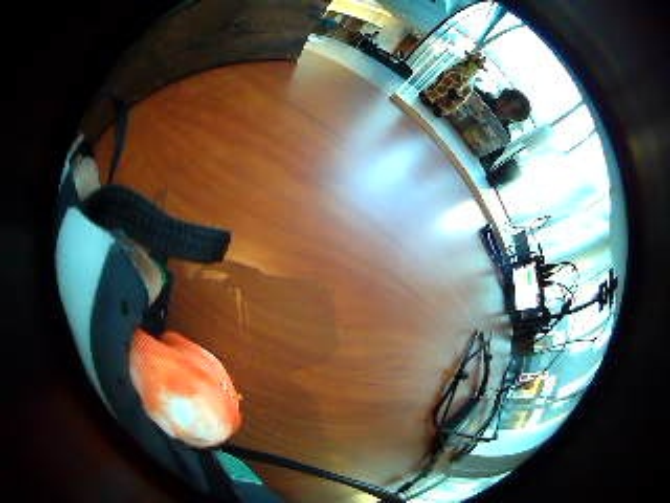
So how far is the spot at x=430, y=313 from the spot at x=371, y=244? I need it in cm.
7.8 centimeters

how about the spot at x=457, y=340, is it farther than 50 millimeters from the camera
Yes

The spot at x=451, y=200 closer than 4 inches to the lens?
No

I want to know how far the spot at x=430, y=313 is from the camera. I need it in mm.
110 millimeters

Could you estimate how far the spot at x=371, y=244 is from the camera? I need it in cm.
9.9 centimeters

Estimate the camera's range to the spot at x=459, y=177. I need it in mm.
253 millimeters

